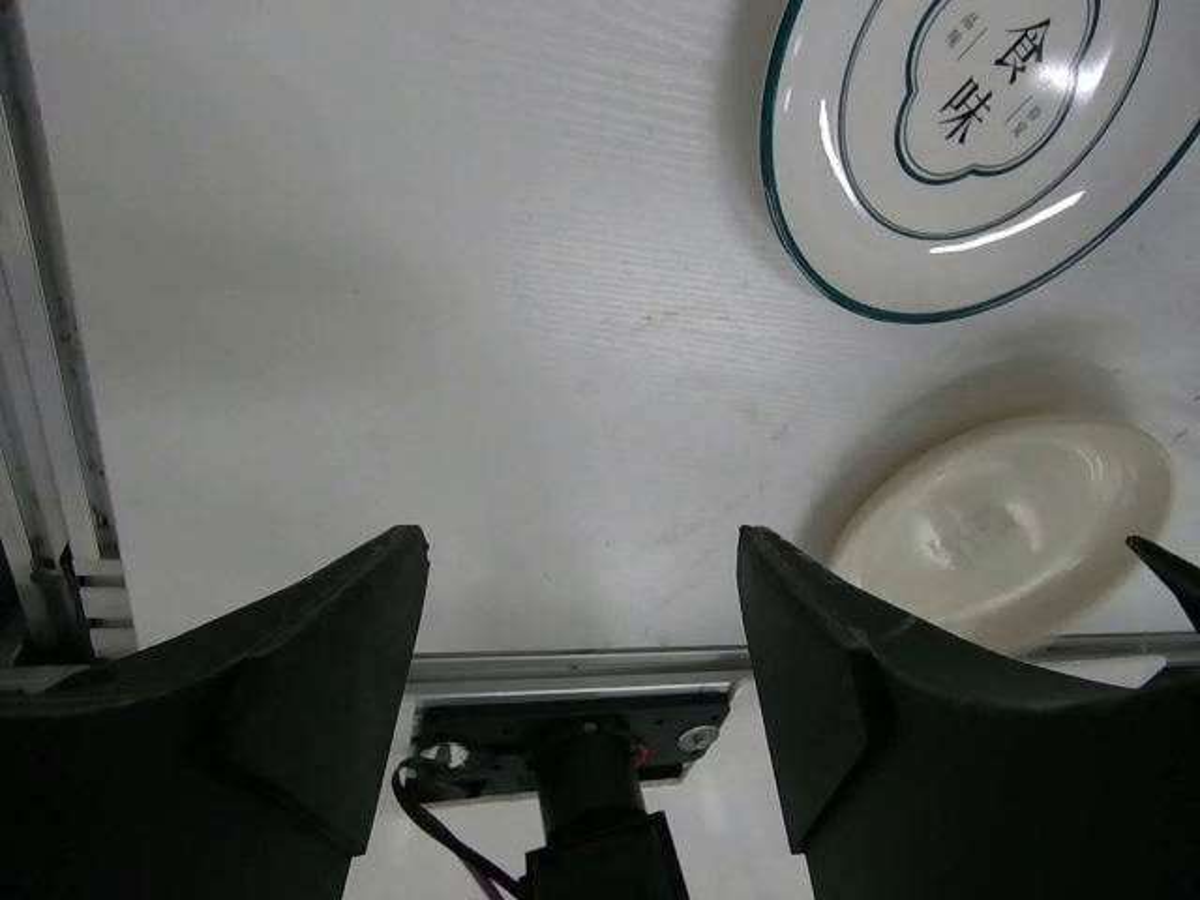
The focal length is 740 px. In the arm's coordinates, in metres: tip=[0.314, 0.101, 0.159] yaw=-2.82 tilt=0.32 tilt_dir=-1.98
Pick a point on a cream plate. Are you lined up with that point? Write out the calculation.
Cream plate: pixel (957, 145)
Going straight down, the gripper lands at: (500, 264)
Gap right in the image: about 0.171 m
Gap up in the image: about 0.033 m
Image right, in the arm's axes = (cos(yaw), sin(yaw)) = (cos(-2.82), sin(-2.82)) = (-0.949, -0.316)
Image up, in the arm's axes = (-sin(yaw), cos(yaw)) = (0.316, -0.949)
Move = gap right * image right + gap up * image up = 0.171 * (-0.949, -0.316) + 0.033 * (0.316, -0.949) = (-0.152, -0.085) m
Target = tip + move = (0.314, 0.101) + (-0.152, -0.085) = (0.162, 0.016) m
Length of the move = sqrt((-0.152)^2 + (-0.085)^2) = 0.174 m
Lined up (within 0.02 m)? 0.174 >= 0.02, so no
